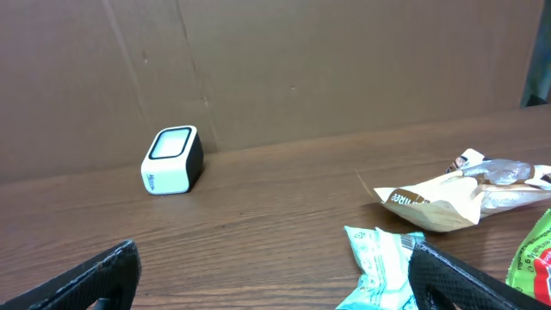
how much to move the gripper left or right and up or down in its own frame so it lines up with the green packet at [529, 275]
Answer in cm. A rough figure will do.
19 cm to the right, 10 cm down

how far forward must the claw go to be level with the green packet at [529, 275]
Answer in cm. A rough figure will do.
roughly 8 cm

